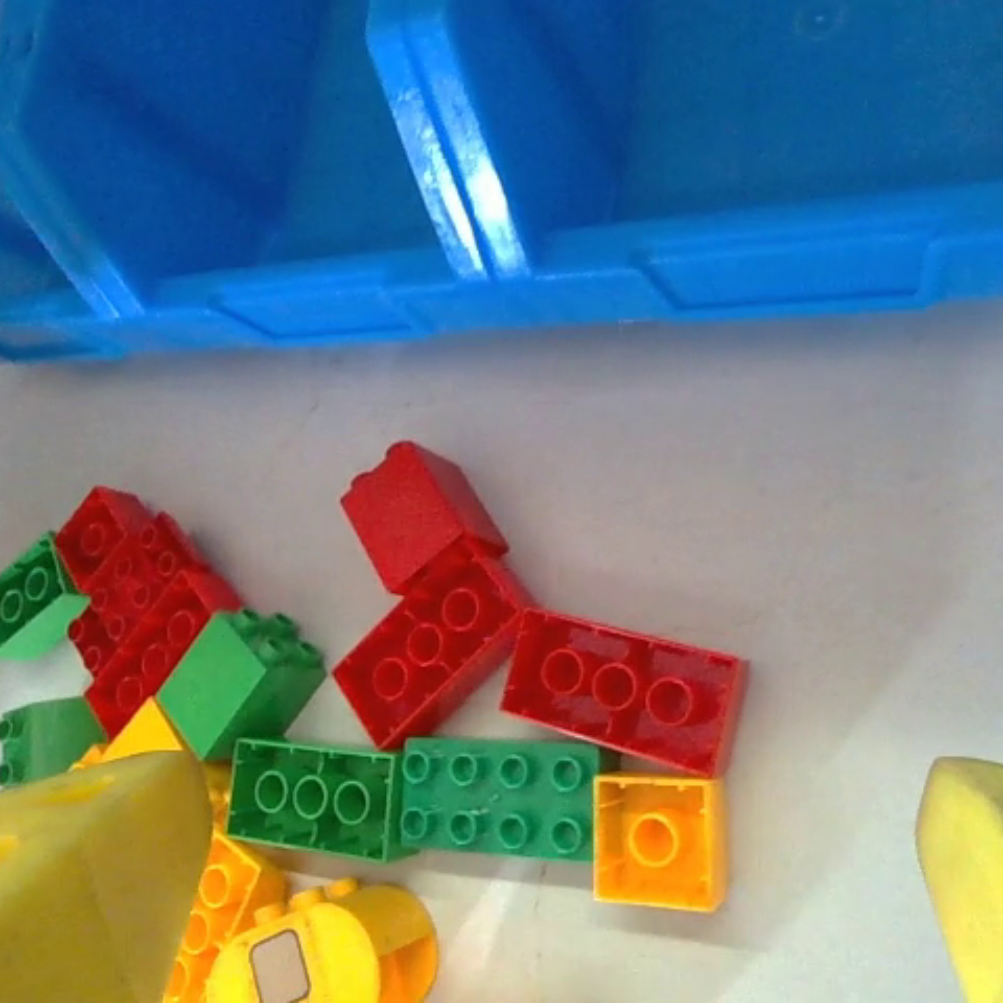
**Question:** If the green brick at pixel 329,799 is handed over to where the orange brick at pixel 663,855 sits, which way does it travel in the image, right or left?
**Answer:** right

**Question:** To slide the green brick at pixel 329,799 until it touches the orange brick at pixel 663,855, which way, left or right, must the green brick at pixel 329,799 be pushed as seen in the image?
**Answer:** right

